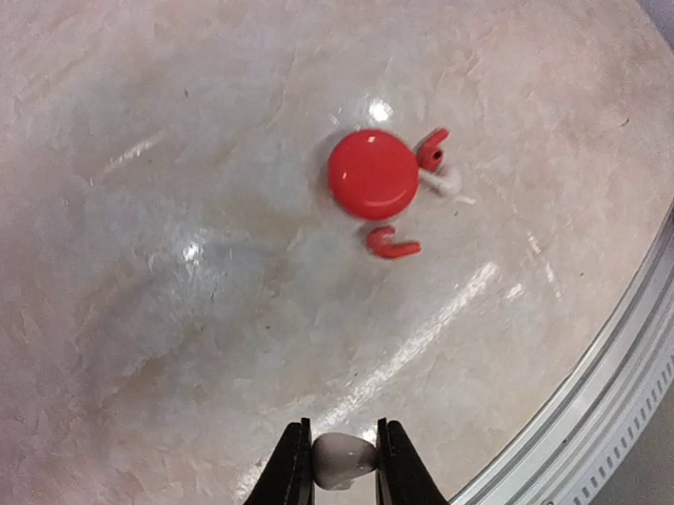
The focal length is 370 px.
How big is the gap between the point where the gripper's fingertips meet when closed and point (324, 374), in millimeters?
98

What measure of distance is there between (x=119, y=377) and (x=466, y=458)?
21.1 cm

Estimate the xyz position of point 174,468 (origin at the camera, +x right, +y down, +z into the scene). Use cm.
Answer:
(-9.2, 12.1, 17.1)

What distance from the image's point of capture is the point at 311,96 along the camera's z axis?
0.20m

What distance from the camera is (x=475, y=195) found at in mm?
216

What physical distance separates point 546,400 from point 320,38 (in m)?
0.28

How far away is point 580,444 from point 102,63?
0.43 m

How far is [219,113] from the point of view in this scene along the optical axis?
0.633ft

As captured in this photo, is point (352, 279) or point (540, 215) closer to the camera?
point (352, 279)

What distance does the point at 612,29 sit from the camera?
0.27m

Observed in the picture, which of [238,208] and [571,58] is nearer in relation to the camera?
[238,208]

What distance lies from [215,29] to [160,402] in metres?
0.22

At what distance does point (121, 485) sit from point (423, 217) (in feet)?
0.79

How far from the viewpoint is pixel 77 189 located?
0.17 m

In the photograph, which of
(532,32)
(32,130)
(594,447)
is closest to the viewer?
(32,130)

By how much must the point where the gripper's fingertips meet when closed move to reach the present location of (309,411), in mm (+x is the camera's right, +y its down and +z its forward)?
(-17, 35, 94)

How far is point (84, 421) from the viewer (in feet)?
0.54

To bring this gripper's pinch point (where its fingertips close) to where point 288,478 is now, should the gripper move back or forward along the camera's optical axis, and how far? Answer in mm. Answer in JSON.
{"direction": "back", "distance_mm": 28}

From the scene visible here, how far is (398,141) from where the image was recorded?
7.50 inches

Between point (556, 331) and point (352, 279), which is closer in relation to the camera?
point (352, 279)

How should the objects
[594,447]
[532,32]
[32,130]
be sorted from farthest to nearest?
[532,32] → [594,447] → [32,130]

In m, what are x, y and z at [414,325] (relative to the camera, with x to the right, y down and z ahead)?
(0.042, 0.040, 0.202)

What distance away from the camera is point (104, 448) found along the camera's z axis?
6.46 inches

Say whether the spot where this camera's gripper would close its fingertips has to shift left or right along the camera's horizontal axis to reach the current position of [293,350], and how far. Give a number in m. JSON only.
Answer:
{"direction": "left", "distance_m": 0.025}

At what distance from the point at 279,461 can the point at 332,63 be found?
210 mm

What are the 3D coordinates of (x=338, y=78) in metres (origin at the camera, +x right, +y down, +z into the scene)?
(0.000, -0.105, 0.207)

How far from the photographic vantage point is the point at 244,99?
196mm
